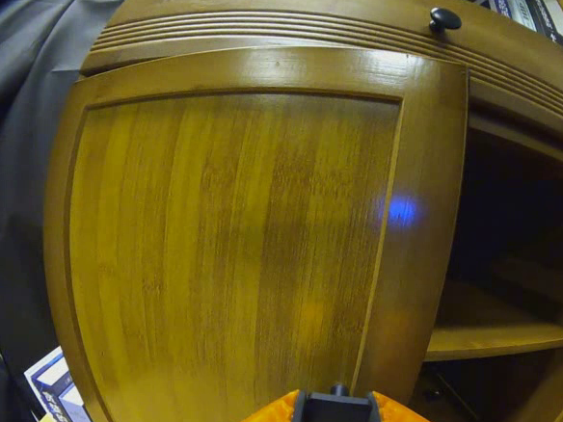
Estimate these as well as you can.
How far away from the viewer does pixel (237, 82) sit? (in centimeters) Approximately 17 centimeters
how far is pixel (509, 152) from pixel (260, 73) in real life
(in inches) Approximately 9 inches
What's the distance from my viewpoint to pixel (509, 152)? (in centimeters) Approximately 22 centimeters
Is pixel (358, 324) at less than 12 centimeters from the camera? No
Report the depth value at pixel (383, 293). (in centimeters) Approximately 15 centimeters
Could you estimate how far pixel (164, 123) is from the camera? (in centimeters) Approximately 18 centimeters
